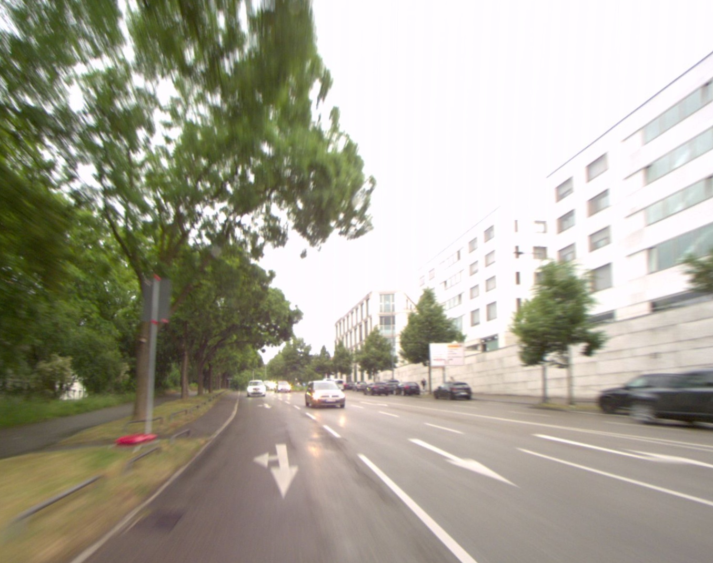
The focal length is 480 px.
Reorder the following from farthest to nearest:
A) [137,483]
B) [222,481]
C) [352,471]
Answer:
[352,471], [222,481], [137,483]

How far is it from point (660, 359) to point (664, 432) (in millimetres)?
14883

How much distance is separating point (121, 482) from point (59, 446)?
499cm

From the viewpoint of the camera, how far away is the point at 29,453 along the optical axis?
8.94m

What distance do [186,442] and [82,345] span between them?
18.3 meters

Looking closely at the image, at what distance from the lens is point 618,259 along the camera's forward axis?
4060 centimetres

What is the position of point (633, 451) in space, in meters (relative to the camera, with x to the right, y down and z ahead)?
(5.88, 3.73, 10.73)

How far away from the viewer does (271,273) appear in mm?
20890

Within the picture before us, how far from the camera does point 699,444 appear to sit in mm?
12766

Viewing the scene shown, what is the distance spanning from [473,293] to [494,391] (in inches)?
758

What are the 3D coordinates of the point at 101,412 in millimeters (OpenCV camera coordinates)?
(-11621, 5795, 19642)

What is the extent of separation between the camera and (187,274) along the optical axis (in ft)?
56.4

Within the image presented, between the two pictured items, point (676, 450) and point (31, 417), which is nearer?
point (676, 450)

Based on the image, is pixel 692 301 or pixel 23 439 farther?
pixel 692 301

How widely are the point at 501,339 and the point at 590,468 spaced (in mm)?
47931

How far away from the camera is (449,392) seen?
3751 centimetres

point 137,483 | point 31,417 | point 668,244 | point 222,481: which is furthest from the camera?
point 668,244

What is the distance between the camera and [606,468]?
8.77 metres

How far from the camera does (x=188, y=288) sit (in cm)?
1538

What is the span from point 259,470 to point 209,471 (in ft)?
3.12

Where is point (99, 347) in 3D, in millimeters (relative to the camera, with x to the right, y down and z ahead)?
(-15187, 3735, 26157)

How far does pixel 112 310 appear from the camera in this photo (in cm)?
3824

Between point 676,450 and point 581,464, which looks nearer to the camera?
point 581,464
